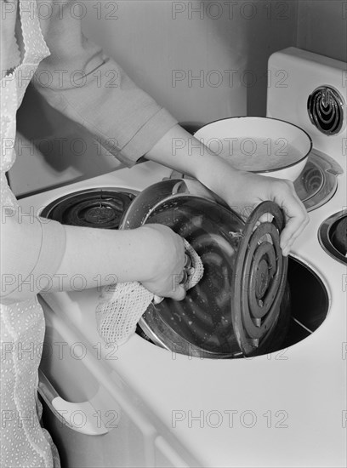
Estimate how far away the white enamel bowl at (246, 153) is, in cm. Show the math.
Edges: (193, 134), (307, 161)
Actual size ≈ 17.6 cm
Size in pixels = sqrt((307 - 193)^2 + (161 - 134)^2) = 117 px
Focal length ≈ 660 px
Depth = focal length * actual size / size in pixels = 660 * 17.6 / 117 = 99.3 cm
